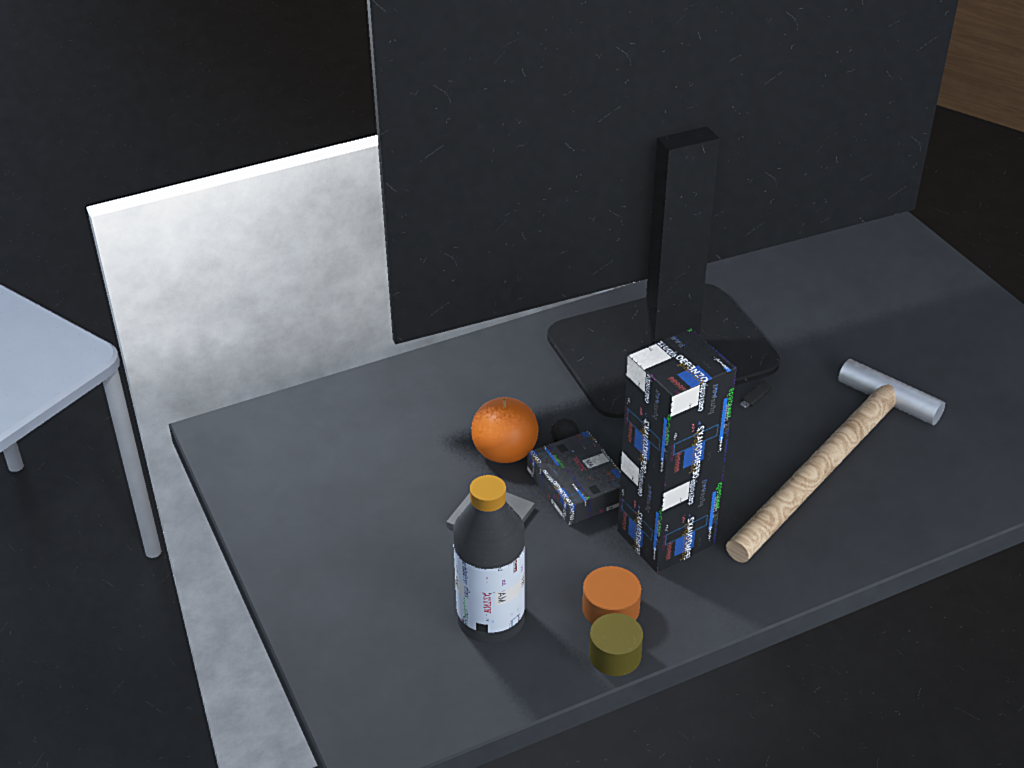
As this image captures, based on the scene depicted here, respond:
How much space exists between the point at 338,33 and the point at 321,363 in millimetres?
2563

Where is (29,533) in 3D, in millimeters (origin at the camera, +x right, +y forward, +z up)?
(-884, 2647, -274)

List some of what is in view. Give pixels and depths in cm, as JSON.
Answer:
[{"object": "hammer", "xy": [834, 450], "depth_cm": 143.6}, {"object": "box", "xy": [674, 448], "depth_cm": 124.7}]

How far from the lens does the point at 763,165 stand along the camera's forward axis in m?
1.479

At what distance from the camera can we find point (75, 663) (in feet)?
7.938

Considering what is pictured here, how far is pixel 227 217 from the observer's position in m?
1.591

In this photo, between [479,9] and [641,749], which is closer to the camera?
[479,9]

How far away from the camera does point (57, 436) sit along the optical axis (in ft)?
9.337

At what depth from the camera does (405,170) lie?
1311 millimetres

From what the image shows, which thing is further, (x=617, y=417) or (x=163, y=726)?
(x=163, y=726)

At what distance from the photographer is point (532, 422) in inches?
56.48

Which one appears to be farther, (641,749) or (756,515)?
(641,749)

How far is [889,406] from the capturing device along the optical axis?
4.912 feet

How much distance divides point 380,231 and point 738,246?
42.8 cm

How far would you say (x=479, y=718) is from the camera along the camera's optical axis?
4.014 ft

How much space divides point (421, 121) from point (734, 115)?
0.331 m

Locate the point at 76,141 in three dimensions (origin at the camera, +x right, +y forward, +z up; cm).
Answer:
(-111.3, 369.0, 62.0)

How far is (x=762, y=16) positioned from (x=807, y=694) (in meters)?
1.339
